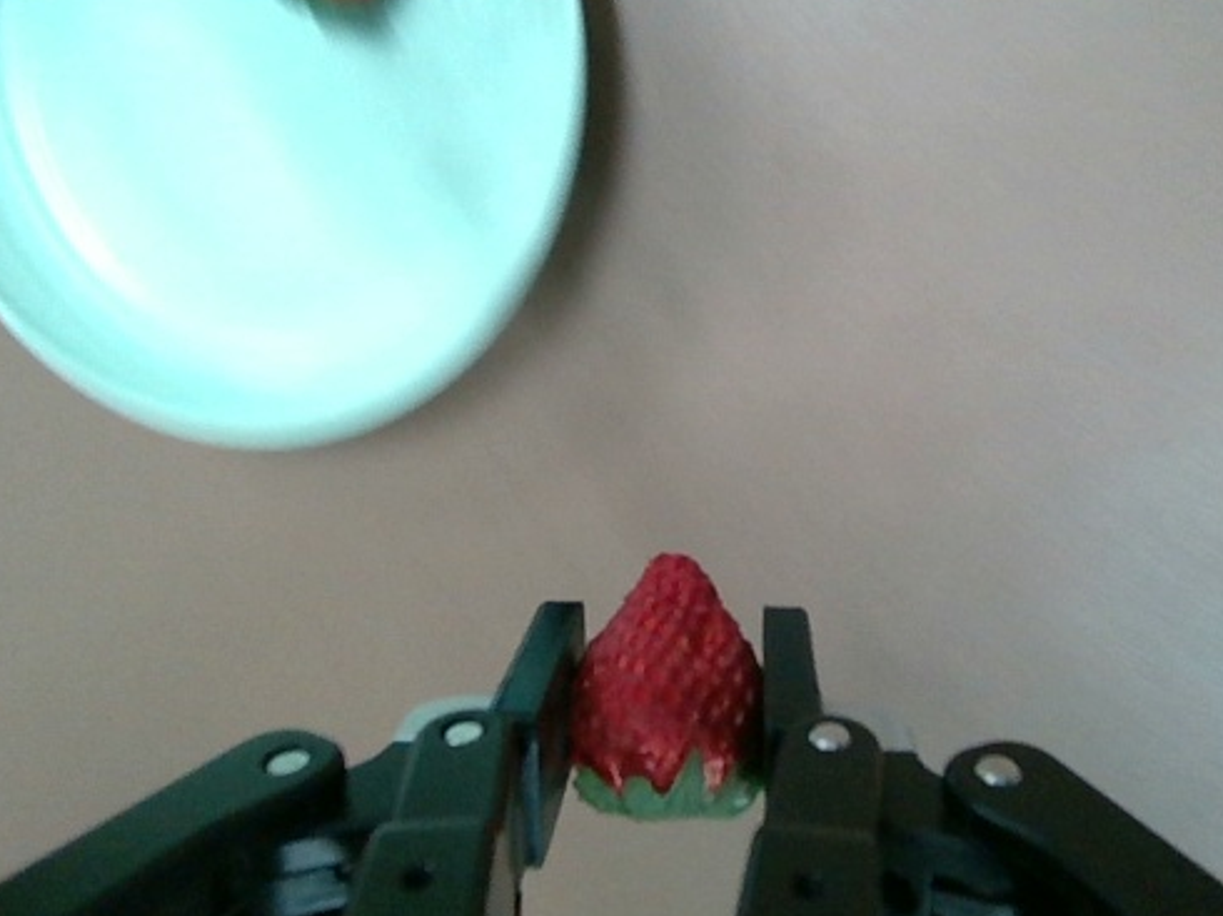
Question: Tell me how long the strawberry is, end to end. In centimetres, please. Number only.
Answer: 3.9

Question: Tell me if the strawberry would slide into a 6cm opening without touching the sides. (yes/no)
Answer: Yes.

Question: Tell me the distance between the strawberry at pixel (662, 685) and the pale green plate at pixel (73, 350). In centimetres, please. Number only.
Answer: 22.5

